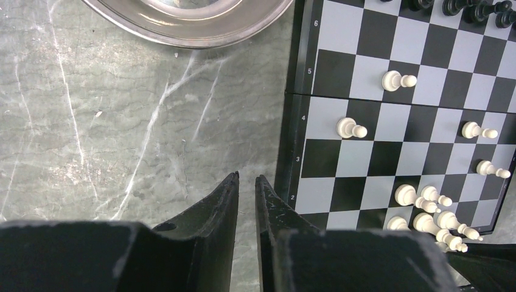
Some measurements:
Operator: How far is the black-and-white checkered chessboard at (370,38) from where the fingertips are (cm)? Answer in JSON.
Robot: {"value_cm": 14.0}
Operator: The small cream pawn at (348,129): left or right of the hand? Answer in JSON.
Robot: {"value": "right"}
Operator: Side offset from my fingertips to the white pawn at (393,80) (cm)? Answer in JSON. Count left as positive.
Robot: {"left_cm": -11.0}
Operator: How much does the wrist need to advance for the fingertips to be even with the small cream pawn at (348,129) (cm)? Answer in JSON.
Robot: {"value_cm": 5.7}
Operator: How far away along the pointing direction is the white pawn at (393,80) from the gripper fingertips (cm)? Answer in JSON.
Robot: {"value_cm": 8.7}
